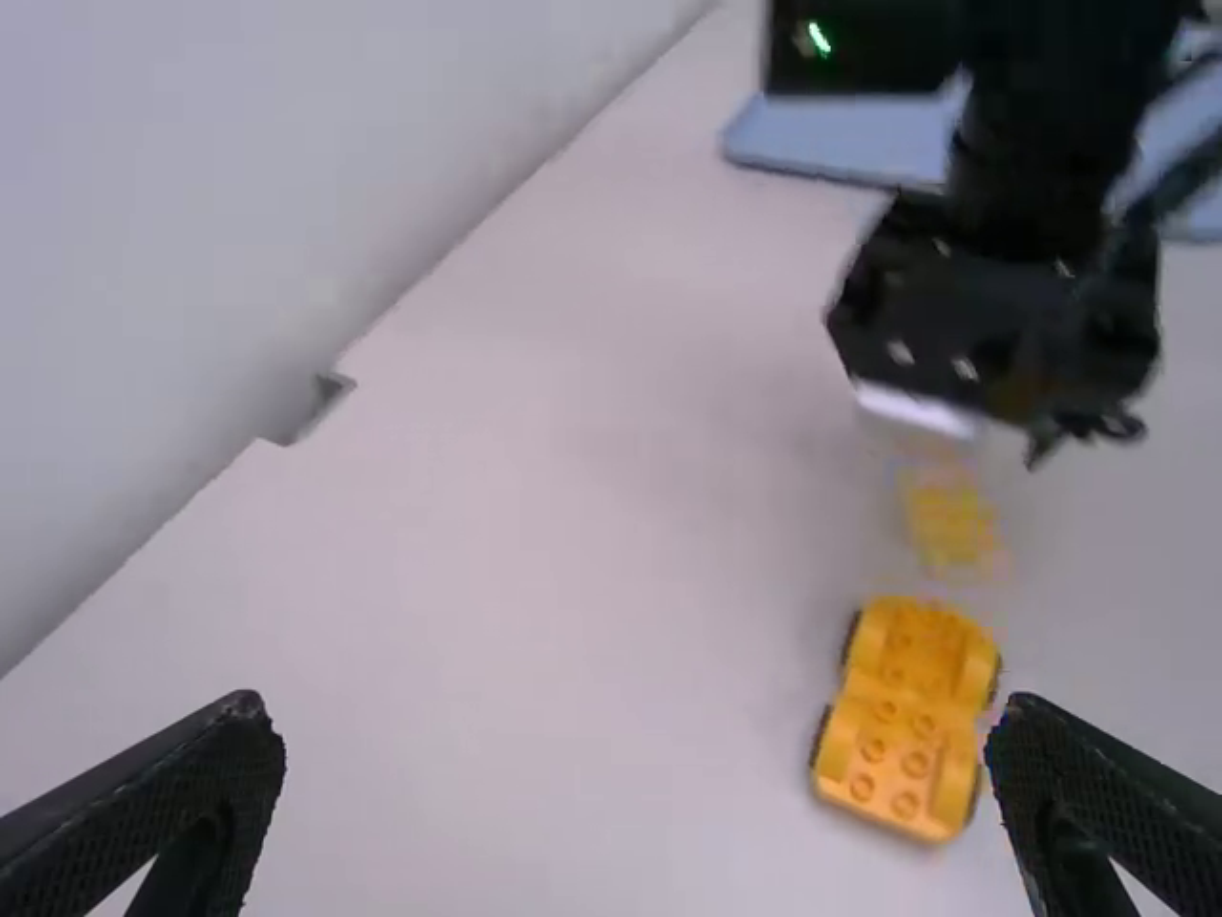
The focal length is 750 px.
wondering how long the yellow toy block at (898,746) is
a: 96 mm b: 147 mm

a: 96 mm

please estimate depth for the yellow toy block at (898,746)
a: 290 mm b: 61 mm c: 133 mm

a: 290 mm

